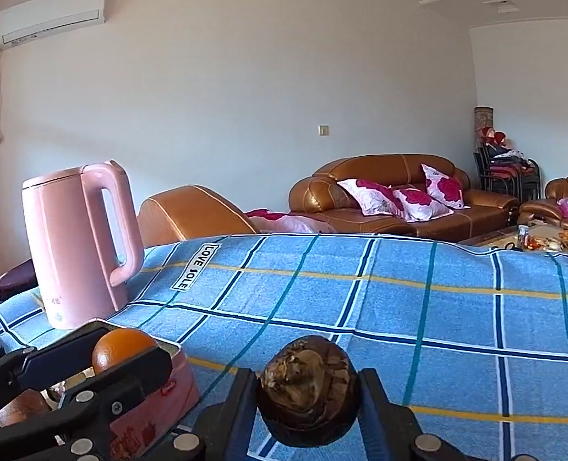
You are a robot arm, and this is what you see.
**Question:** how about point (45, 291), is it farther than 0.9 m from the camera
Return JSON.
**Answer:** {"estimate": false}

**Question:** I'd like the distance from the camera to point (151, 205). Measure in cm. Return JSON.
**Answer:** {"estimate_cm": 139.1}

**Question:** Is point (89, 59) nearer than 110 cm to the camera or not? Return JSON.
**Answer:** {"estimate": false}

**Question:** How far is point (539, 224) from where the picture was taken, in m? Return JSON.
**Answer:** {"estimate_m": 2.020}

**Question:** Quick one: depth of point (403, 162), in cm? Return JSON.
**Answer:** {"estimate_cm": 294.9}

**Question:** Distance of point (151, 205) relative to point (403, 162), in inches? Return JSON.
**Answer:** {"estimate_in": 91.9}

